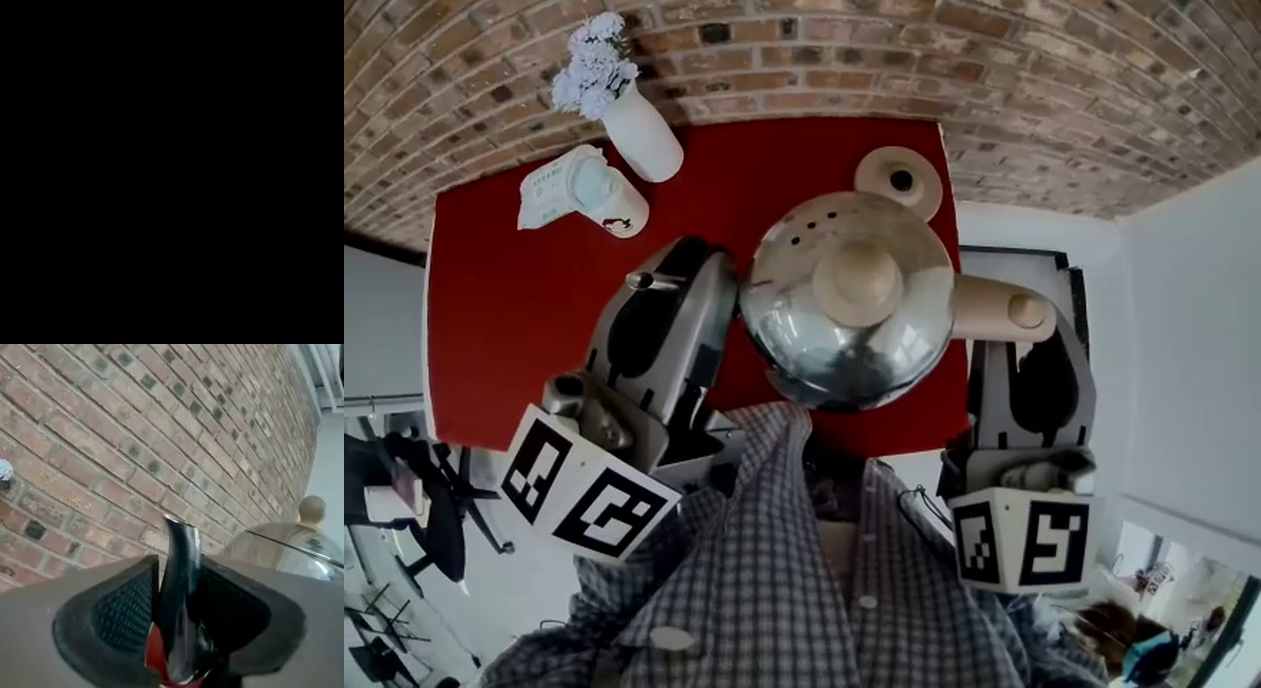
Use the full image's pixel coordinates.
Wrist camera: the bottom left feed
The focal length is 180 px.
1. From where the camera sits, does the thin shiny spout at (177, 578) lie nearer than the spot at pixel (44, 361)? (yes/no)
Yes
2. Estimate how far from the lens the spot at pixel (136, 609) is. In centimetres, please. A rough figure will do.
9
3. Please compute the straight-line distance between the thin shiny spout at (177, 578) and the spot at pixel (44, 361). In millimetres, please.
476
